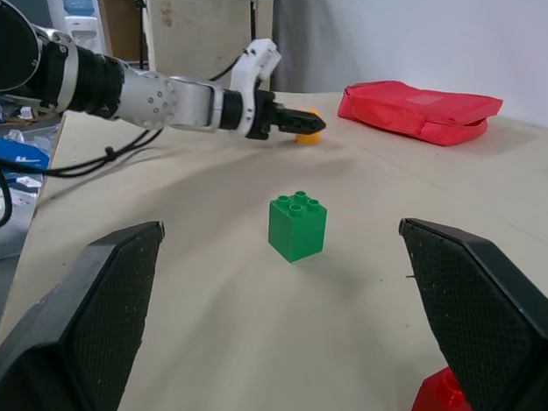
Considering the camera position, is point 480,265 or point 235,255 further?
point 235,255

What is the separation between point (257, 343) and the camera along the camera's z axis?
19.1 centimetres

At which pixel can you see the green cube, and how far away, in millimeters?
(298, 225), 246 millimeters

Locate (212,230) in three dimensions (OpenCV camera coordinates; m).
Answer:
(-0.052, 0.021, 0.289)

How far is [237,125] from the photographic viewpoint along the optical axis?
0.425m

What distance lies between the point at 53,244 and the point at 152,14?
98.3 centimetres

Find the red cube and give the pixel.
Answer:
[444,393]

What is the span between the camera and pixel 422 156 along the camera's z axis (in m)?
0.479

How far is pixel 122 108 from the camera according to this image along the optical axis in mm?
334

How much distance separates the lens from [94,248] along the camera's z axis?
0.074 metres

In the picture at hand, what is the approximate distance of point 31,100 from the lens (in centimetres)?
28.5

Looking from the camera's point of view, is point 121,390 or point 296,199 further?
point 296,199

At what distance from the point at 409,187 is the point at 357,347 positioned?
0.796 feet

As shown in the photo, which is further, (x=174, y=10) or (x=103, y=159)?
(x=174, y=10)

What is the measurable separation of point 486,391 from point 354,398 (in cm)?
11.3

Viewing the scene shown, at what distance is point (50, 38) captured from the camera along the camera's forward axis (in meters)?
0.277

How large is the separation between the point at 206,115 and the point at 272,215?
193 millimetres

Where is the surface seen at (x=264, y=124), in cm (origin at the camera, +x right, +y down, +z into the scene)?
(-1.3, -10.3, 43.7)

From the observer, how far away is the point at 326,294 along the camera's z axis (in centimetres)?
23.0
